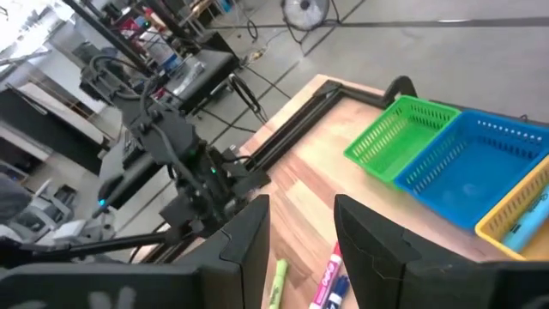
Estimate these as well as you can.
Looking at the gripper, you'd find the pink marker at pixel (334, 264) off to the right in this shot.
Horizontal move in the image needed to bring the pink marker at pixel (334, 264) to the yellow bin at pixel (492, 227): right.
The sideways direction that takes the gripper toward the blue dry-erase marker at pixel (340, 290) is right.
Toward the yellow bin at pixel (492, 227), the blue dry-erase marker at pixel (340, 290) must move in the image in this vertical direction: up.
